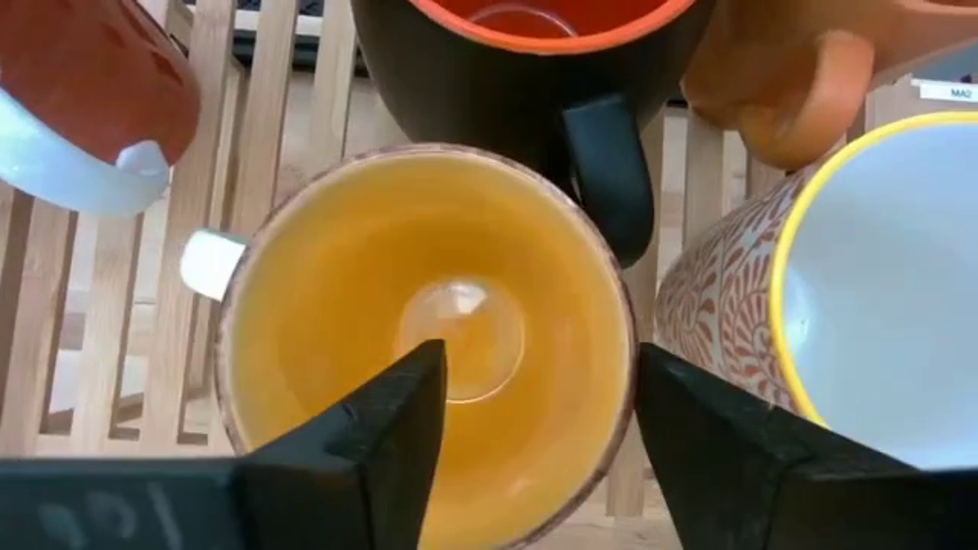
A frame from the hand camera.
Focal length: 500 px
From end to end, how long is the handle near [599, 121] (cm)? 3.9 cm
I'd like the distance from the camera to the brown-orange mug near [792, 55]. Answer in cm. 14.4 cm
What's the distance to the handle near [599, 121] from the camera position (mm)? 113 mm
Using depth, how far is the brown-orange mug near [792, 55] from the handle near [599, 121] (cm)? 7.7 cm
